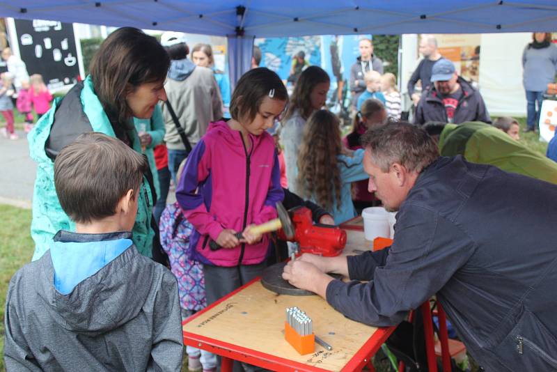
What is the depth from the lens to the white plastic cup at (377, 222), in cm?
282.6
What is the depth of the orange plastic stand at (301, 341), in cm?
170.6
